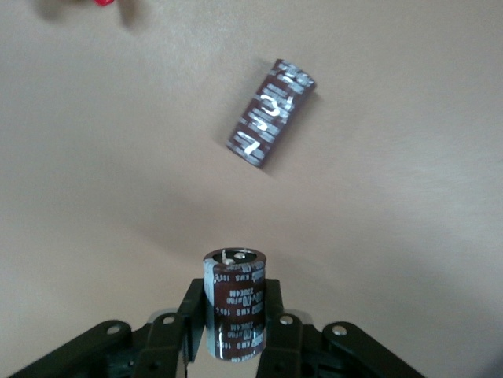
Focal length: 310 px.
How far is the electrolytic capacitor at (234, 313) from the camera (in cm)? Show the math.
Real span ≈ 5.1 cm
Edge pixels: (234, 248), (234, 361)
Span in pixels = 361 - 248 = 113 px
Distance = focal length × real span / span in pixels = 310 × 5.1 / 113 = 14.0 cm
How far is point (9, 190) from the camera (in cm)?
23.2
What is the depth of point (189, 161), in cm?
21.6
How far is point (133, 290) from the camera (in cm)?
23.9
